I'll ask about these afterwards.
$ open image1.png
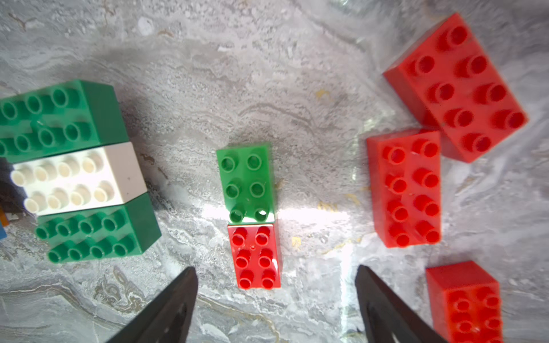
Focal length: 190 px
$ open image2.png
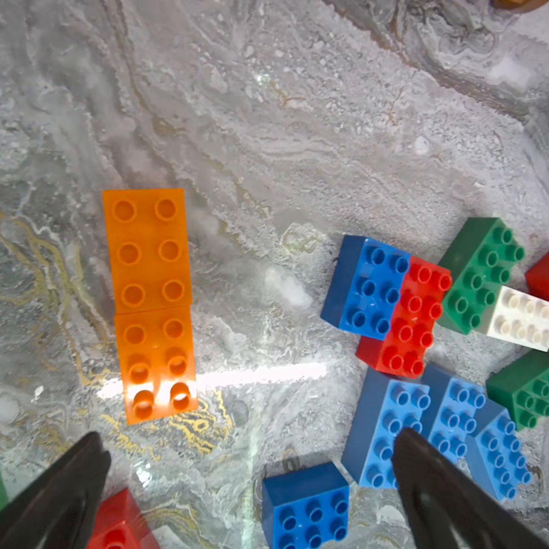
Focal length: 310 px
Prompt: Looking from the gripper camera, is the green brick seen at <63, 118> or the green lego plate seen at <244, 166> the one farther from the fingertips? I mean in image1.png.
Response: green brick

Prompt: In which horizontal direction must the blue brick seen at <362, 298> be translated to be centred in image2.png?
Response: left

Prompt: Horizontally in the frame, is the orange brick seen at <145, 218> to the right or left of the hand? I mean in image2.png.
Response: left

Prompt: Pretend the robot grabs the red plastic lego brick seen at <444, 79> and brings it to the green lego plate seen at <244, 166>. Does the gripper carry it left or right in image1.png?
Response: left

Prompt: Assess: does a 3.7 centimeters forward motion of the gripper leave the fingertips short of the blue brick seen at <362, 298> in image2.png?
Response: Yes

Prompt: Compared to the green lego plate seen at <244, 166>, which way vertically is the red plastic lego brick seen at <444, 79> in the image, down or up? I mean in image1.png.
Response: up

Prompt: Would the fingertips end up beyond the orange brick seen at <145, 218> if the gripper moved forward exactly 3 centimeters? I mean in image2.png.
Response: No

